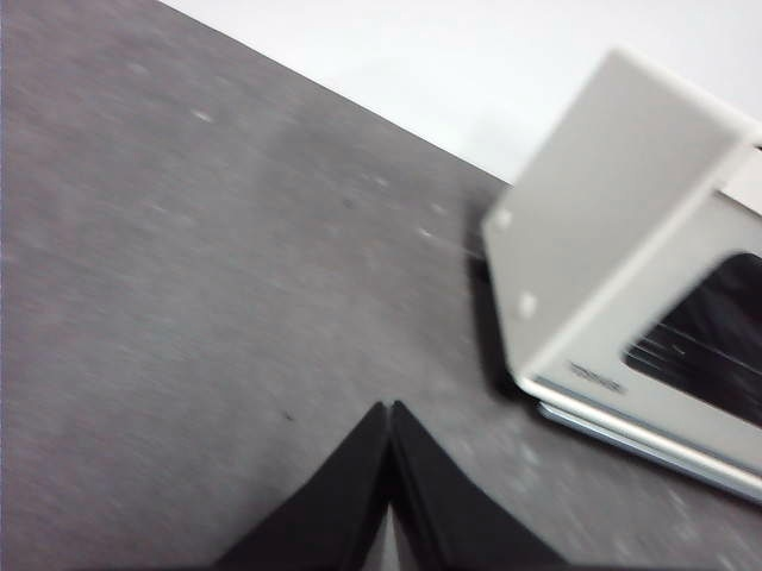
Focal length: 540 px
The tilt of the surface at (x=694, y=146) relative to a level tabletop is 90°.
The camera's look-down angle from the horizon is 31°.
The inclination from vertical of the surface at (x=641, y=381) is 1°.
